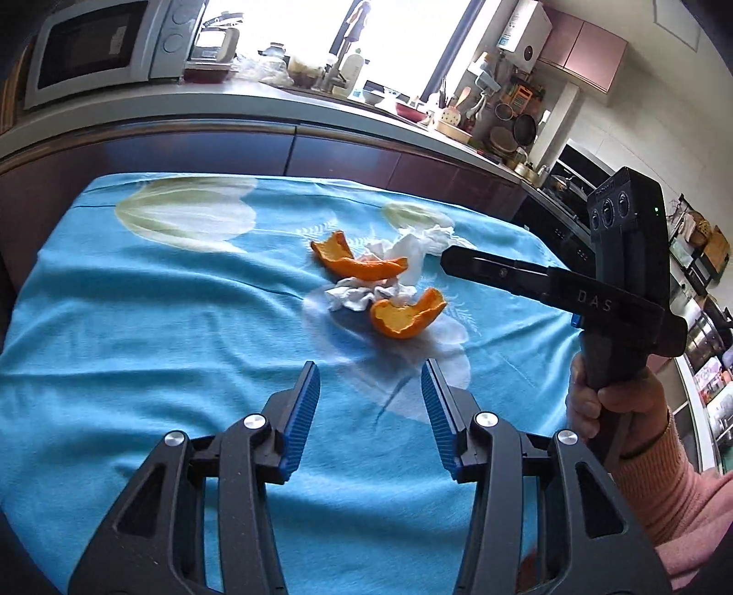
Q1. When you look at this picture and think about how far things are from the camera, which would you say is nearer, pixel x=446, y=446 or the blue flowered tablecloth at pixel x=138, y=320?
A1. pixel x=446, y=446

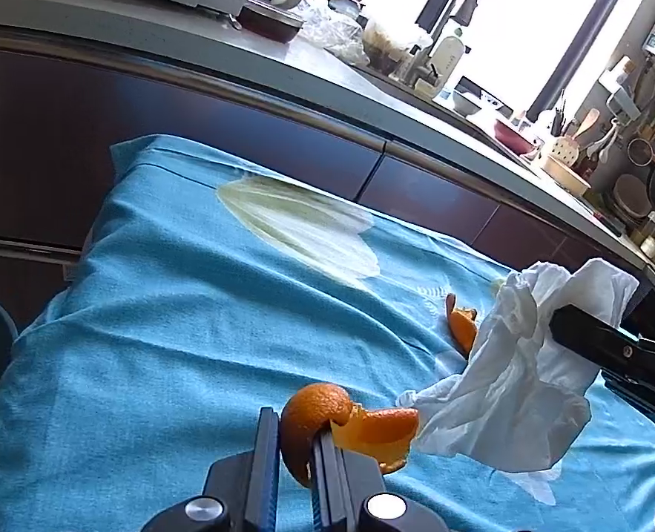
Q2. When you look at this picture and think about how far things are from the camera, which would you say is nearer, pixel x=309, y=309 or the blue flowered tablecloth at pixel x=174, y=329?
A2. the blue flowered tablecloth at pixel x=174, y=329

